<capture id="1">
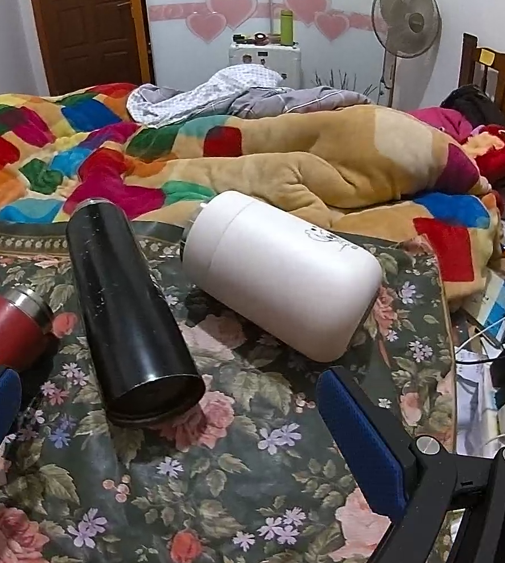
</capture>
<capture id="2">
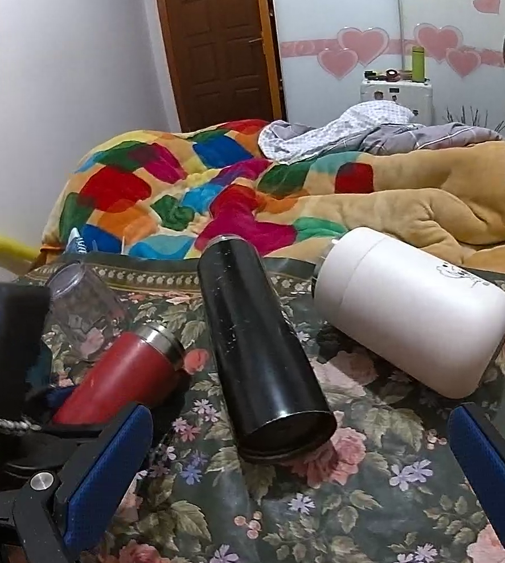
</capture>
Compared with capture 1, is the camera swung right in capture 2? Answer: no
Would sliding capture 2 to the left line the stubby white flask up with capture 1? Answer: yes
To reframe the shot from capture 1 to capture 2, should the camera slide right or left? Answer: left
